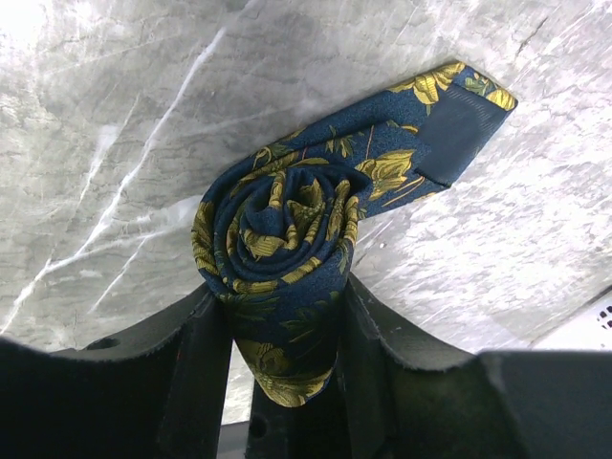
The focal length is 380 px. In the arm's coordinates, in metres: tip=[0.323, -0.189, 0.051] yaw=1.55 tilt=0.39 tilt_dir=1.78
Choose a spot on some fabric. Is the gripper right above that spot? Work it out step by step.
Fabric: pixel (274, 231)
Spot straight below the gripper: (289, 276)
Error right in the picture: about -0.006 m
Error up in the picture: about 0.028 m
Picture right, in the arm's axes = (cos(yaw), sin(yaw)) = (cos(1.55), sin(1.55)) = (0.021, 1.000)
Picture up, in the arm's axes = (-sin(yaw), cos(yaw)) = (-1.000, 0.021)
Move = error right * picture right + error up * picture up = -0.006 * (0.021, 1.000) + 0.028 * (-1.000, 0.021) = (-0.028, -0.005) m
New position = tip + move = (0.323, -0.189) + (-0.028, -0.005) = (0.295, -0.194) m
Distance to move = sqrt((-0.028)^2 + (-0.005)^2) = 0.028 m
Lined up (within 0.02 m)? 0.028 >= 0.02, so no
